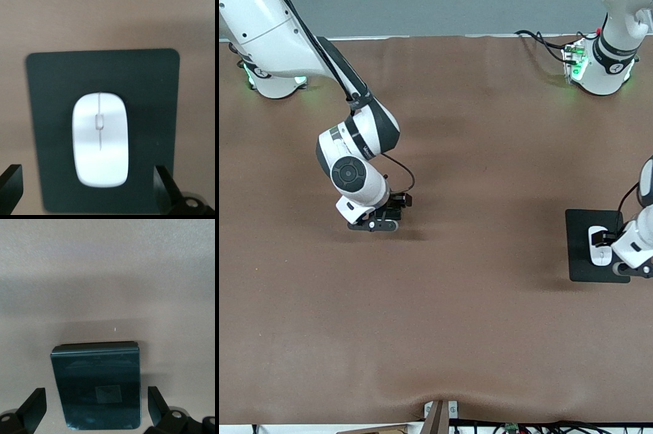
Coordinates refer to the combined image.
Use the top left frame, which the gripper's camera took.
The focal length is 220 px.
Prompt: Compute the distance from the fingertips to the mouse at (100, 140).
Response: approximately 3 inches

